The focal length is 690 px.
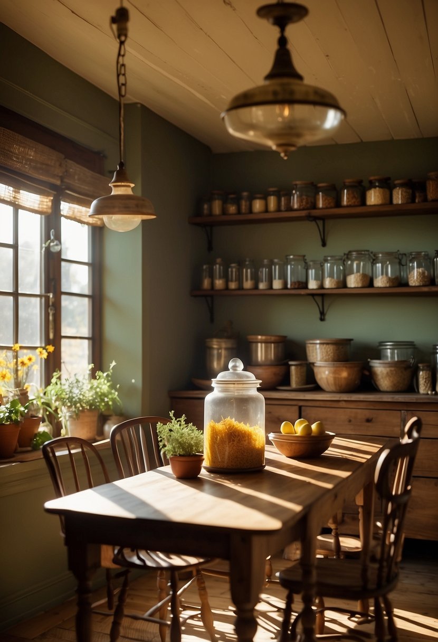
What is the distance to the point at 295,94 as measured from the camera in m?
1.81

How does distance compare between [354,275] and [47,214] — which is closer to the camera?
[47,214]

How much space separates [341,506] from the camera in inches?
100.0

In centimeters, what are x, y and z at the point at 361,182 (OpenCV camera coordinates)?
(92, -90, 446)

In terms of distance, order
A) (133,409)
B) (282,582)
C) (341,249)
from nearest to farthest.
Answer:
(282,582) < (133,409) < (341,249)

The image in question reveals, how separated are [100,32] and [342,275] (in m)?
2.18

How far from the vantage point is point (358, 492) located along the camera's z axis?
2.76 meters

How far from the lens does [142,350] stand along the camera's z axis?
404 cm

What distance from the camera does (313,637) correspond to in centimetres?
213

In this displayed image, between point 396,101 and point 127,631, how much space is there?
10.2 feet

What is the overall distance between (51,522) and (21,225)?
1.47m

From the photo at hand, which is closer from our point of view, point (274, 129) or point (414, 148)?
point (274, 129)

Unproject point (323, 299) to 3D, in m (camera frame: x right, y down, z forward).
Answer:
(0.73, -0.15, 4.77)

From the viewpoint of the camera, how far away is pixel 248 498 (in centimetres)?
215

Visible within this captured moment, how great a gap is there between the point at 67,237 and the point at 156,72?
1.01 metres

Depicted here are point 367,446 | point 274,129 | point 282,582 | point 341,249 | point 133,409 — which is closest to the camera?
point 274,129

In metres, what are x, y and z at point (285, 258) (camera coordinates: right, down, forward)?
(0.46, -0.43, 4.75)

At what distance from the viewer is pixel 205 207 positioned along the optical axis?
479cm

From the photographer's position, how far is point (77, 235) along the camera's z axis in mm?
3926

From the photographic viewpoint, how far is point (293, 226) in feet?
16.0

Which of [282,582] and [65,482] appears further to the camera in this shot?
[65,482]

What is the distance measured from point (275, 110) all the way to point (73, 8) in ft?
4.87

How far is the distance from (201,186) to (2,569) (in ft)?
9.72
